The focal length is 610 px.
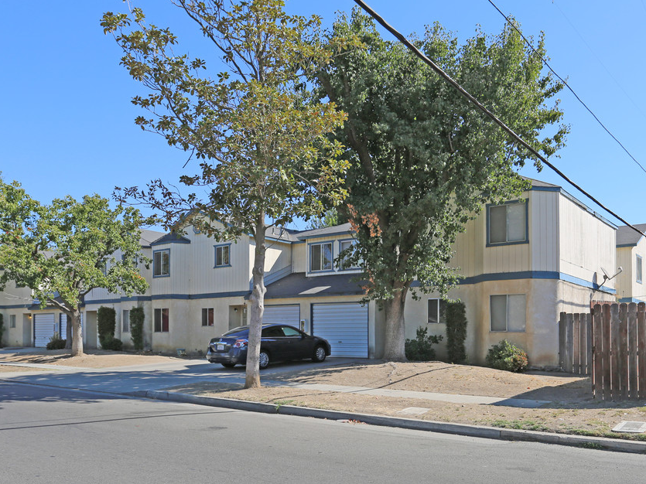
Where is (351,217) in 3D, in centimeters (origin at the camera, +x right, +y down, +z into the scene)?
(84, -71, 1785)

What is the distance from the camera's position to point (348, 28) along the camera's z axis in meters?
18.2

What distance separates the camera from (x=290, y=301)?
1058 inches

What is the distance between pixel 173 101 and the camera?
45.9ft

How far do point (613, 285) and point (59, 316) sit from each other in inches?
1210

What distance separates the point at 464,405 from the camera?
12.4m

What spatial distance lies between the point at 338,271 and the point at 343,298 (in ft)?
7.84

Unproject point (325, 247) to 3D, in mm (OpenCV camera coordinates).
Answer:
(105, 234, 28087)

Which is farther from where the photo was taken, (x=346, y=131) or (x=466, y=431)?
(x=346, y=131)

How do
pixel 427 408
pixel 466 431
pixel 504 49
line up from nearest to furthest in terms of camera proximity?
pixel 466 431
pixel 427 408
pixel 504 49

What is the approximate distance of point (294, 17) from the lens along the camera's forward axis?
547 inches

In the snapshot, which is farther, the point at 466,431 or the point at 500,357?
the point at 500,357

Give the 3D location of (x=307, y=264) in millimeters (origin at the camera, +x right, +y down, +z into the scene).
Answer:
(-732, 1043, 28713)

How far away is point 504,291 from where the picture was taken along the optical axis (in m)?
20.8

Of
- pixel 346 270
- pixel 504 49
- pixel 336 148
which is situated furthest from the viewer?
pixel 346 270

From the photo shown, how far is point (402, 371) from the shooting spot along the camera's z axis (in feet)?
57.3

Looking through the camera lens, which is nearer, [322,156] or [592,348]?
[592,348]

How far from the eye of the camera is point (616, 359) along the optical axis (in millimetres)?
12058

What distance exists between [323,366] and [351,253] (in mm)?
4173

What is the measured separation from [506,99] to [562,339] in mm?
7810

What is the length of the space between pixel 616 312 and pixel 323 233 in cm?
1720

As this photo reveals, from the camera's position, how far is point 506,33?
697 inches

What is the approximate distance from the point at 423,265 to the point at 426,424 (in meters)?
8.62
